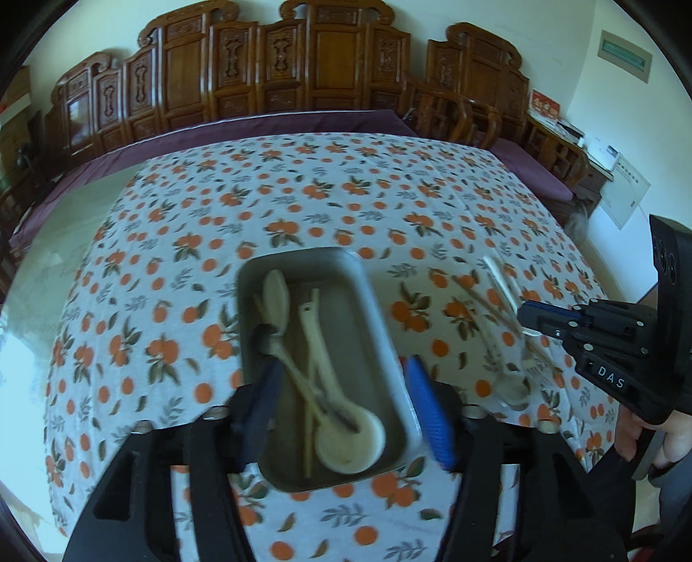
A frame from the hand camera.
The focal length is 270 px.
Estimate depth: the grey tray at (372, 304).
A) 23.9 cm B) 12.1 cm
A
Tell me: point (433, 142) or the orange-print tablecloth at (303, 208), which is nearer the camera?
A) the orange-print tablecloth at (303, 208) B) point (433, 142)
A
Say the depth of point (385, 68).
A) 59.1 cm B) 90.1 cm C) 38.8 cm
B
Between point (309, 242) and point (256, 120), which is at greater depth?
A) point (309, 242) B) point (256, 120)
B
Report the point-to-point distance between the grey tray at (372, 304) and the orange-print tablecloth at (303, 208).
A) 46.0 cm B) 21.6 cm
B
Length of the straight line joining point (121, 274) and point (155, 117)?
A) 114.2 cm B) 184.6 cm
A
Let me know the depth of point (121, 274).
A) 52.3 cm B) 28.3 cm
B
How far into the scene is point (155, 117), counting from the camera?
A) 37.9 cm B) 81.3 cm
B
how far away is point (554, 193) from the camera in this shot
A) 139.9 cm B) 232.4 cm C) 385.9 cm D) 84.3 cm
D
